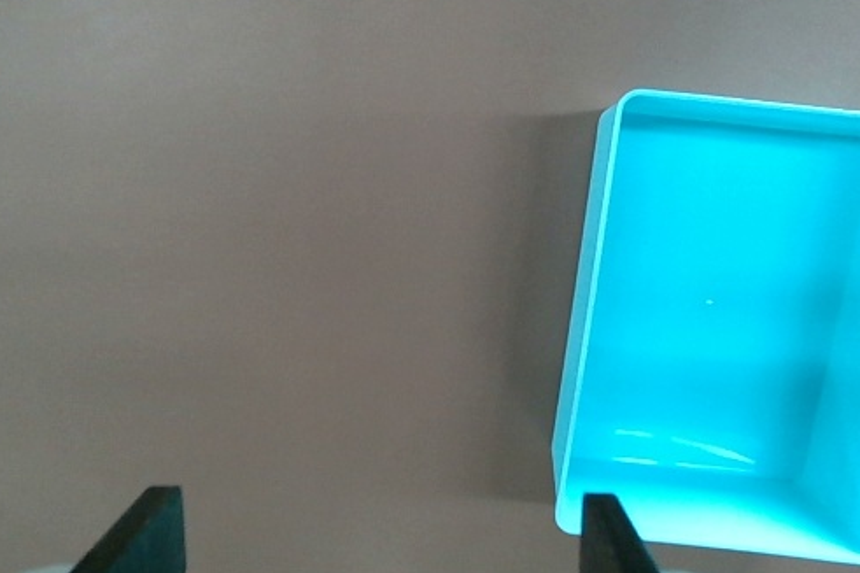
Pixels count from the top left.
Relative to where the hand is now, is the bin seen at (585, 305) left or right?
Right, as far as I can tell.
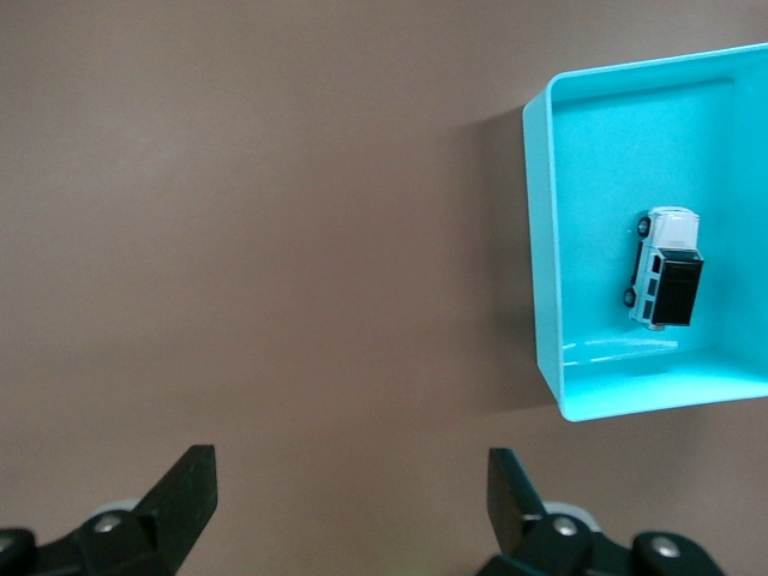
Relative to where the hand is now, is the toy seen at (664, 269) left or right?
Right, as far as I can tell.
